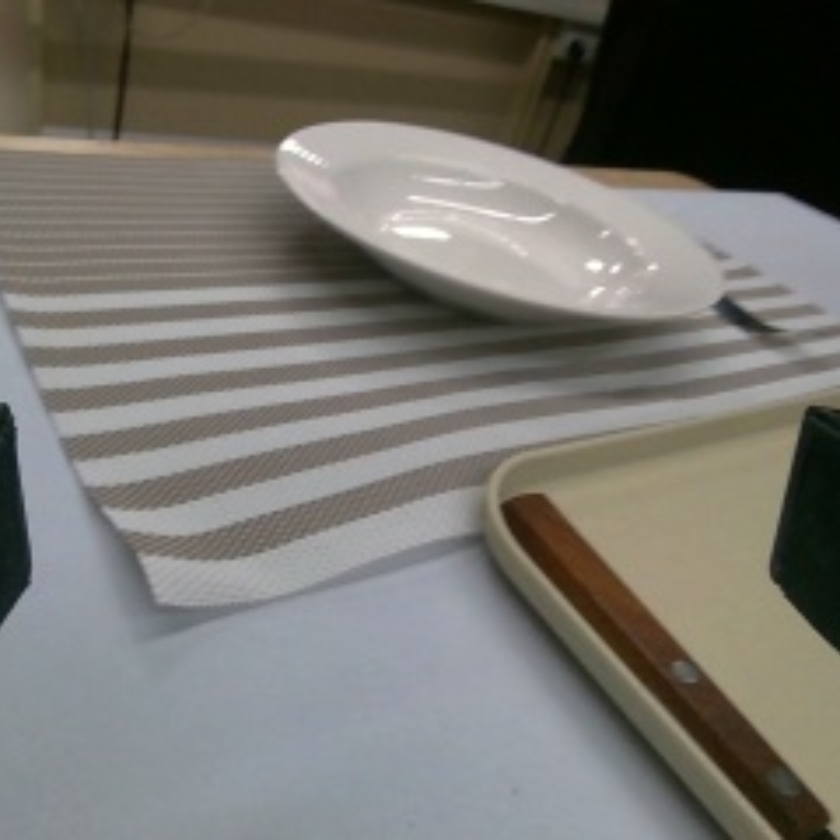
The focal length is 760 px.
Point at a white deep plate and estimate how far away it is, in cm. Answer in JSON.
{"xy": [512, 236], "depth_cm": 40.7}
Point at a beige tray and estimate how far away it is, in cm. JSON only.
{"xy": [666, 495], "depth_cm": 24.7}
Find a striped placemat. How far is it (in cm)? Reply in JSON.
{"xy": [288, 407], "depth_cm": 24.3}
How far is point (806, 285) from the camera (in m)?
0.48
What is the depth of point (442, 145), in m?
0.43
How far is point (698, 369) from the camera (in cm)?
33.9
